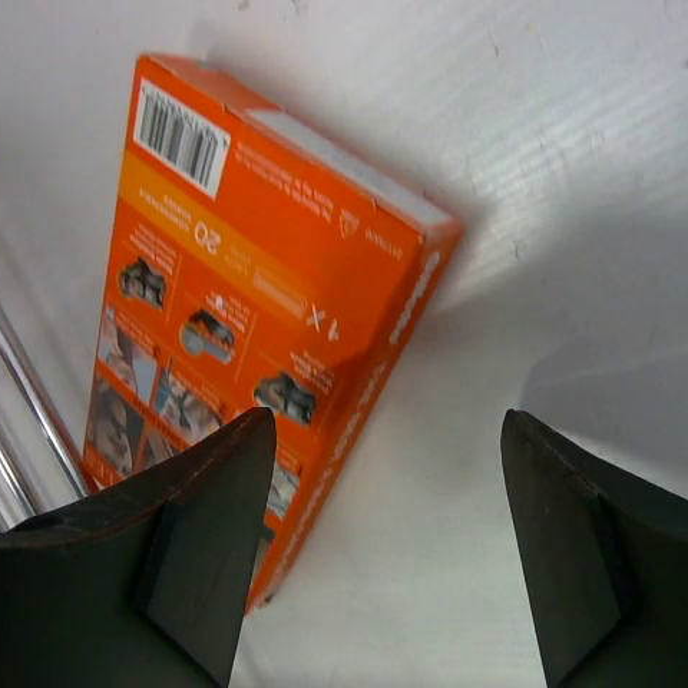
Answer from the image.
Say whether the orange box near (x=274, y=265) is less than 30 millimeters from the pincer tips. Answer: no
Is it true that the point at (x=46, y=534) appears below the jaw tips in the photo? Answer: yes
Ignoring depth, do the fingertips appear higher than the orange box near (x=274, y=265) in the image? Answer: no
